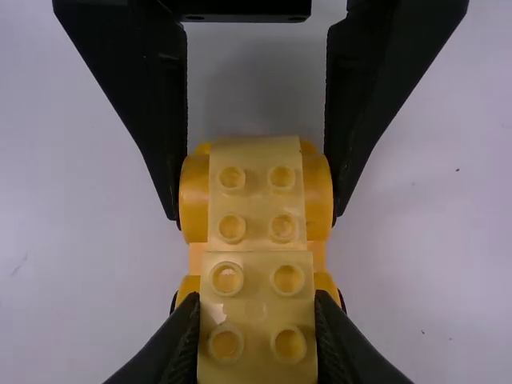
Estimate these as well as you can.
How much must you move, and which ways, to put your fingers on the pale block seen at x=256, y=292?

0.1 centimetres to the left / 1.2 centimetres up / 0.5 centimetres back

